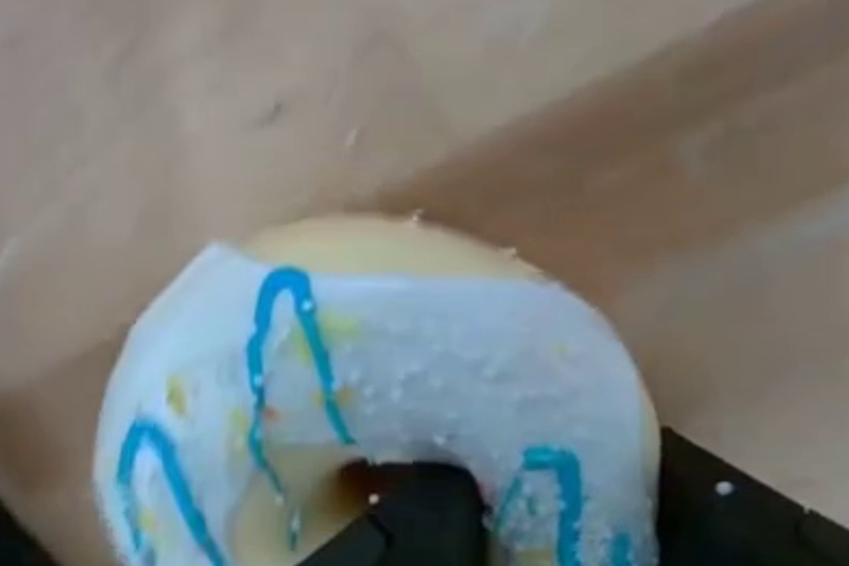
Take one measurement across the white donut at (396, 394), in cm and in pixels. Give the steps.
Real size ≈ 7.8 cm
Edges: (120, 357), (654, 531)
Size in the image = sqrt((654 - 120)^2 + (531 - 357)^2) = 562 px
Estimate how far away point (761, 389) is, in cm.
11.2
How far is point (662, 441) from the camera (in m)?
0.096
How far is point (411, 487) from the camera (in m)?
0.082
